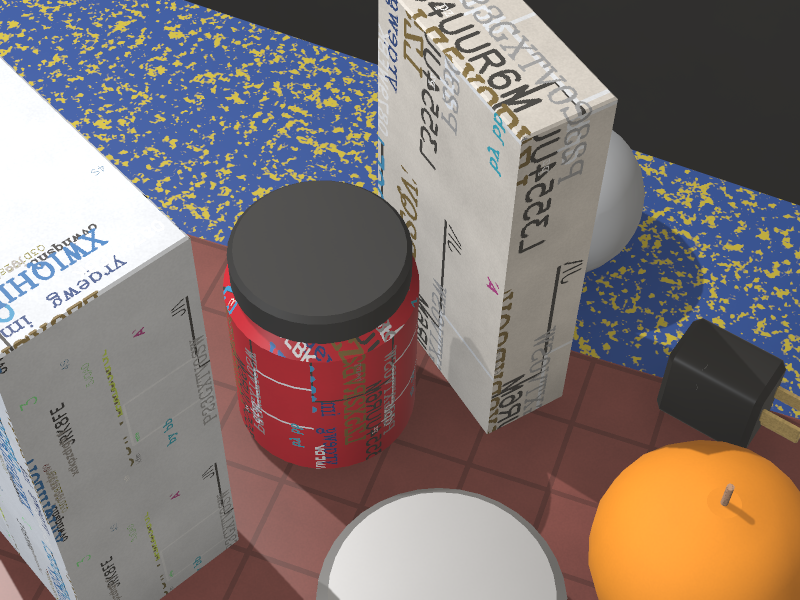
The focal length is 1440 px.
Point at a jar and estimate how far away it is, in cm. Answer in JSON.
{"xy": [323, 322], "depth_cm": 47.7}
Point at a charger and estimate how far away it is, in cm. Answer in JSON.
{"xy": [725, 386], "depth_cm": 53.4}
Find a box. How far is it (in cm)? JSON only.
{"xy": [491, 190], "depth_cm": 46.4}
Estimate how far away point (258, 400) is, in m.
0.524
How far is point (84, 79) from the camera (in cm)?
68.0
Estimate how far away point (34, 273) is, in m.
0.384
